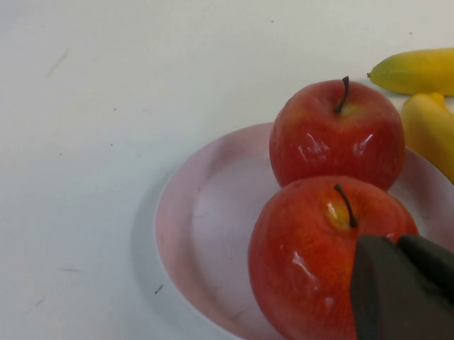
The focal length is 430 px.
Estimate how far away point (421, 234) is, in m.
0.263
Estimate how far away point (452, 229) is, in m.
0.257
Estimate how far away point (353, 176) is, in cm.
22.6
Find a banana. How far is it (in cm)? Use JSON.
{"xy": [420, 71], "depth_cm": 36.0}
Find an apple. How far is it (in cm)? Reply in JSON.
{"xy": [338, 127], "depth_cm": 22.7}
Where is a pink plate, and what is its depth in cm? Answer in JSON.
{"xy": [213, 198], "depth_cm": 29.8}
